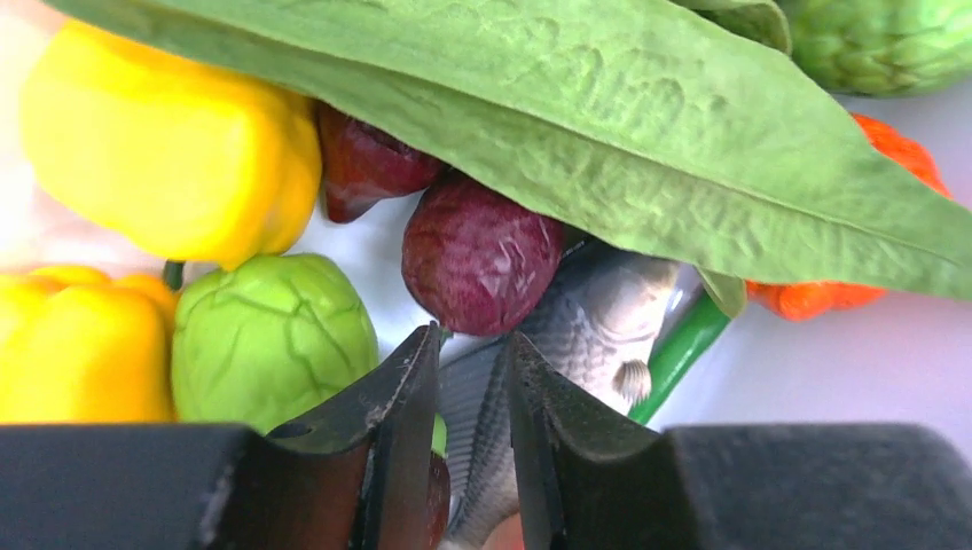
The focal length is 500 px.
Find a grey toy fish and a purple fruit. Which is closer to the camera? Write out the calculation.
Grey toy fish: at (592, 325), depth ~ 18.0 cm
Purple fruit: at (480, 246), depth ~ 14.9 cm
Compare the depths: 14.9 < 18.0
Closer: purple fruit
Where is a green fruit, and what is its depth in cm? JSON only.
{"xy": [274, 340], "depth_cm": 14.1}
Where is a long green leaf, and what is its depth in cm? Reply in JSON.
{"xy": [636, 120], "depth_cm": 12.5}
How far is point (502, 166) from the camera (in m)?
0.133
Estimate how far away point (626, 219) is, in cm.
14.8
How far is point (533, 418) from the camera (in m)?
0.084
